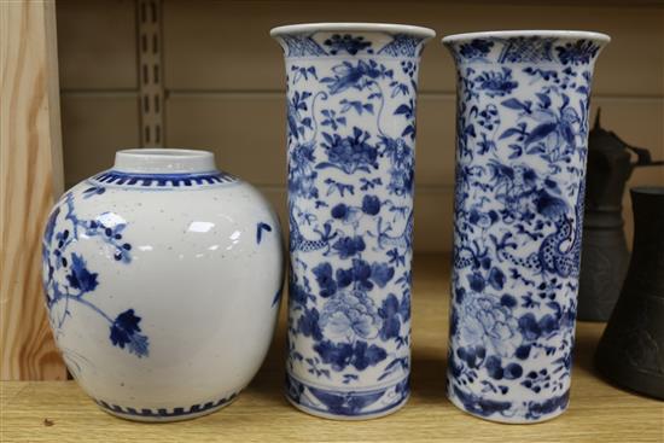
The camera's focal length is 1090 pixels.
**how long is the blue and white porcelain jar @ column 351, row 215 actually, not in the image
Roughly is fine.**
Roughly 30cm

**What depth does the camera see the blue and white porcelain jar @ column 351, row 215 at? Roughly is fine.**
Roughly 82cm

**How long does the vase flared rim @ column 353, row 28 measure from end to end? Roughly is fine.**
Roughly 12cm

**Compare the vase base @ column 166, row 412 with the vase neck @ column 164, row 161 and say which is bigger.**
The vase base

